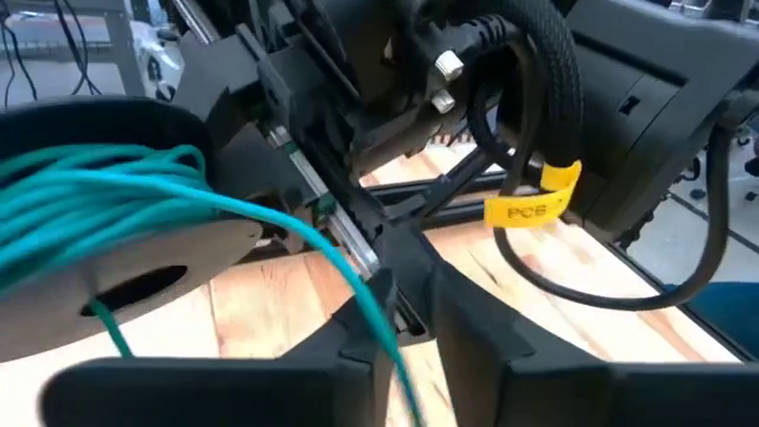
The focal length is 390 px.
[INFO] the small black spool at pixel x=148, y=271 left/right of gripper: left
